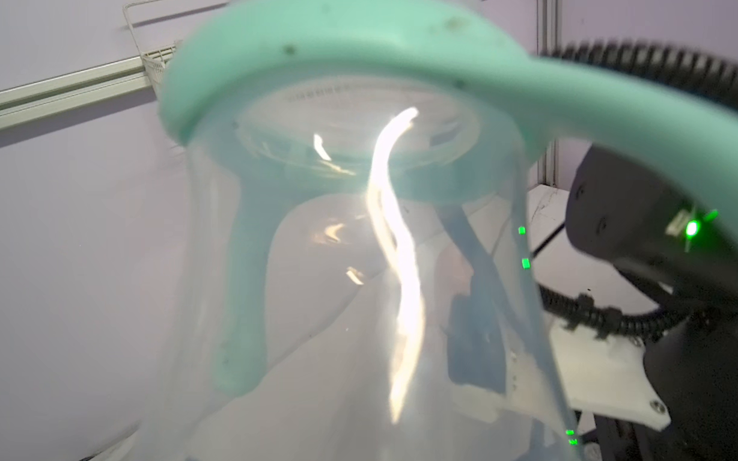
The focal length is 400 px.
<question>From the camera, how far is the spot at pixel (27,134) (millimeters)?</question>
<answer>I'd estimate 417mm.</answer>
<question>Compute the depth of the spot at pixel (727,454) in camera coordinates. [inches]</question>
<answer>That's 6.4in.</answer>
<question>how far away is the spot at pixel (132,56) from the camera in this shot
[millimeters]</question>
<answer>It's 443mm away.</answer>
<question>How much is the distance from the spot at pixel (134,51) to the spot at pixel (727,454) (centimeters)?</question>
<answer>About 55.6cm apart.</answer>
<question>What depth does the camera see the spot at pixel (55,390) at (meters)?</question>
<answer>About 0.495m from the camera.</answer>
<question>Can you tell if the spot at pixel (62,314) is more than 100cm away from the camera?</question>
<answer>nope</answer>
